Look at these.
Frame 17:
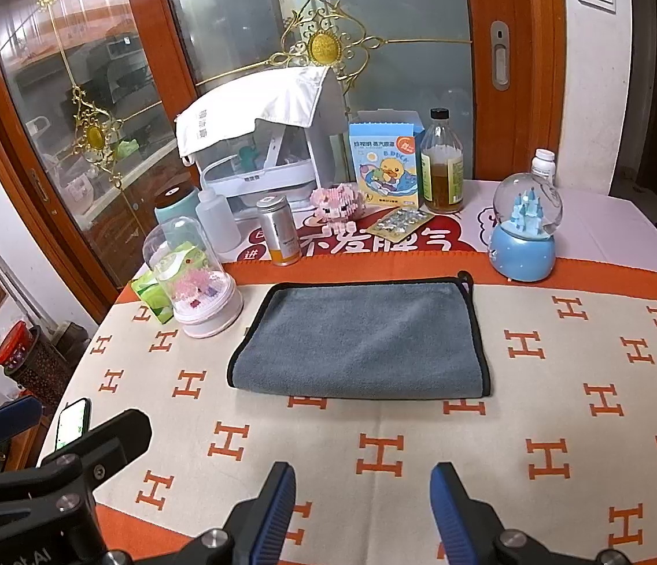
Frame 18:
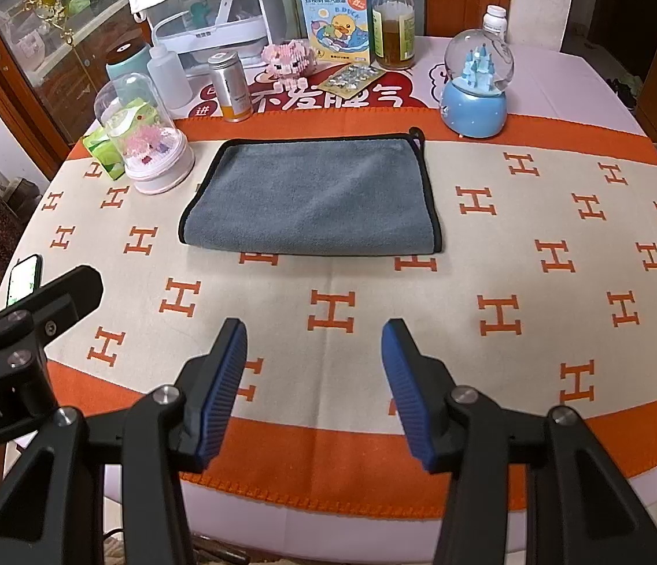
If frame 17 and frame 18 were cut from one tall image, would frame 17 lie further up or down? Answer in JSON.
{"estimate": "up"}
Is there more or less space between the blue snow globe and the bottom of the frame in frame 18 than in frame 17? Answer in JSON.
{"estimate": "more"}
